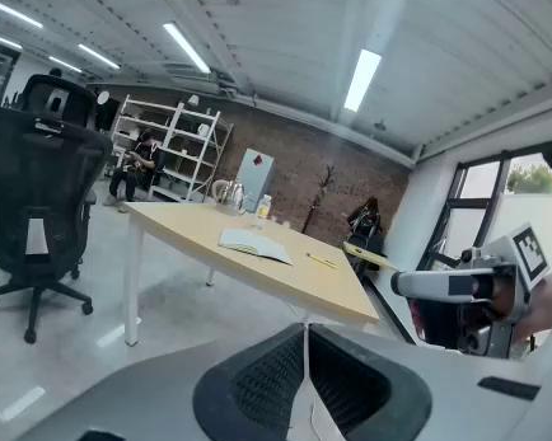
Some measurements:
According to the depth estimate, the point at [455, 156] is 2.10 m from the camera.
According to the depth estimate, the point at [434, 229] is 2.34 m from the camera.
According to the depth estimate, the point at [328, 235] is 3.74 m from the camera.
